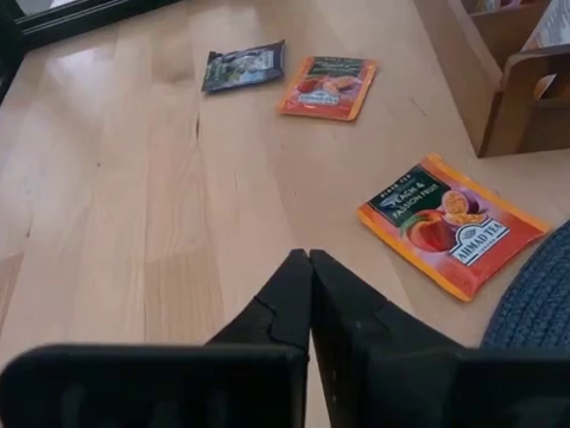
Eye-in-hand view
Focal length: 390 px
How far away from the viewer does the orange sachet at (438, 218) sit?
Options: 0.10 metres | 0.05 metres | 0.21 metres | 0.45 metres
0.21 metres
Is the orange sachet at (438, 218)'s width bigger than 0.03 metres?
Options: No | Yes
Yes
